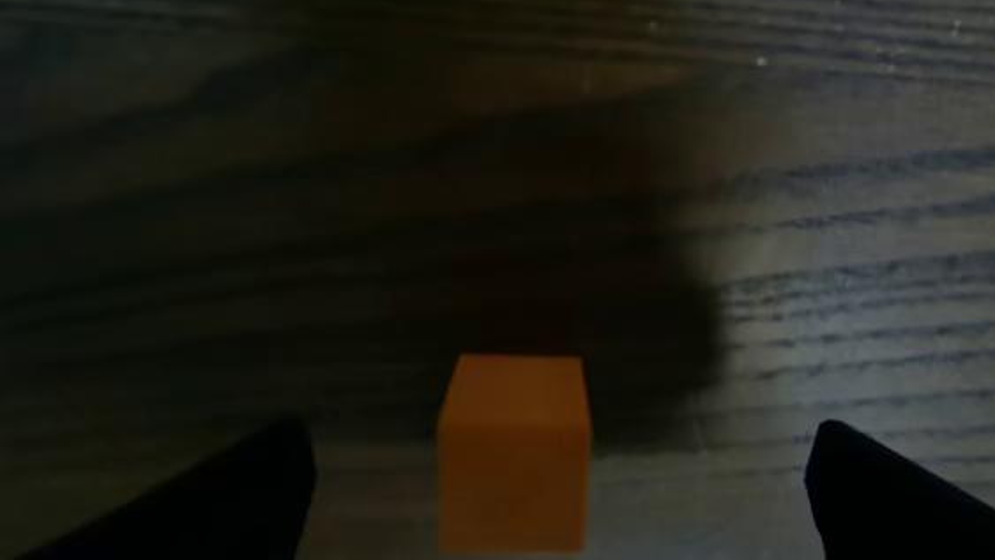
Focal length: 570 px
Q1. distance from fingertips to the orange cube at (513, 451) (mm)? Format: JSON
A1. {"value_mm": 8}

